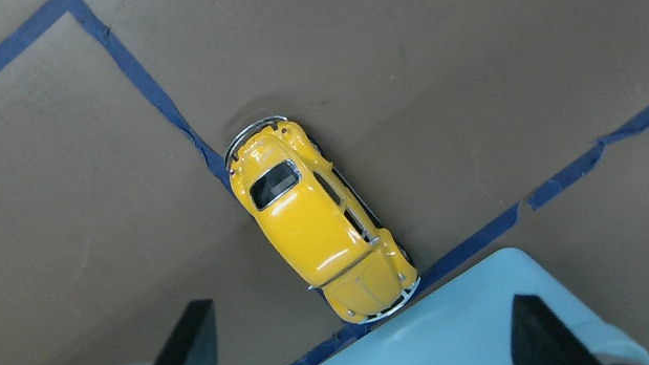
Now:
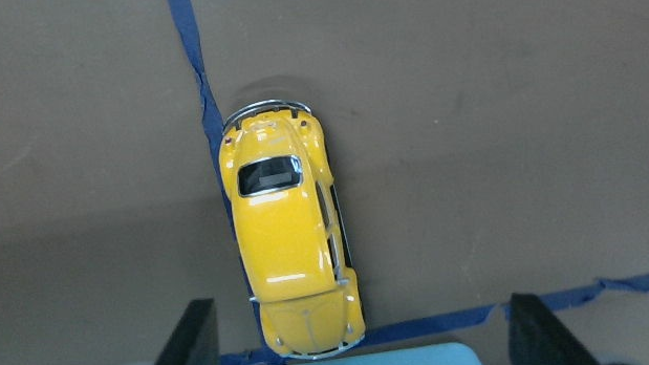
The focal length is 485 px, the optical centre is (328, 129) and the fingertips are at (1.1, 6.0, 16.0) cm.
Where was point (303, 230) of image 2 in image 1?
[322, 215]
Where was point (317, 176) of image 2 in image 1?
[313, 168]
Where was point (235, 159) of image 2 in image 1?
[244, 185]
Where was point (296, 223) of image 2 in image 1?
[314, 213]
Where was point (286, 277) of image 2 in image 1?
[329, 259]
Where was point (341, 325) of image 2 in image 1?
[393, 277]
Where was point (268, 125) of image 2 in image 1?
[257, 145]
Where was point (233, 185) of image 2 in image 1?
[251, 206]
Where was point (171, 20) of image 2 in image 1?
[145, 100]
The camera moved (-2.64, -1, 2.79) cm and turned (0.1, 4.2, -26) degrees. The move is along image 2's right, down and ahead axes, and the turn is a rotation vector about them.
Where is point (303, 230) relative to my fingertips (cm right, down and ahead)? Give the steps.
Match in image 1: (322, 215)
Lens distortion: small
Without the rotation = (322, 215) rotated by (-0.1, -4.2, 26) degrees = (250, 197)
Disparity in x = 250 - 303 = -53 px
Pixels from centre = 250 - 328 = -78 px
Depth = (focal length * move right - pixels from centre * move ahead) / disparity = (485 * (-2.64) - (-78) * 2.79) / (-53) = (-1280.4 - (-217.62)) / (-53) = -1062.78 / (-53) = 20.1 cm
Right of the camera = (x - centre x) * depth / focal length = (303 - 328) * 20.1 / 485 = -1.0 cm
Down from the camera = (y - centre y) * depth / focal length = (230 - 129) * 20.1 / 485 = 4.2 cm
From the fingertips = (right, down, depth) - fingertips = (-1.0, 4.2, 20.1) - (1.1, 6.0, 16.0) = (-2.1, -1.8, 4.1) cm
Would closing now pinch that exact spot? no
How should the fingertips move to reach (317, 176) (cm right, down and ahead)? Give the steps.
Match in image 1: (313, 168)
Lens distortion: small
Without the rotation = (313, 168) rotated by (-0.1, -4.2, 26) degrees = (263, 151)
Disparity in x = 263 - 317 = -54 px
Pixels from centre = 263 - 328 = -65 px
Depth = (focal length * move right - pixels from centre * move ahead) / disparity = (485 * (-2.64) - (-65) * 2.79) / (-54) = (-1280.4 - (-181.35)) / (-54) = -1099.05 / (-54) = 20.4 cm
Right of the camera = (x - centre x) * depth / focal length = (317 - 328) * 20.4 / 485 = -0.5 cm
Down from the camera = (y - centre y) * depth / focal length = (176 - 129) * 20.4 / 485 = 2.0 cm
From the fingertips = (right, down, depth) - fingertips = (-0.5, 2.0, 20.4) - (1.1, 6.0, 16.0) = (-1.6, -4.0, 4.4) cm
Would closing now pinch that exact spot? no
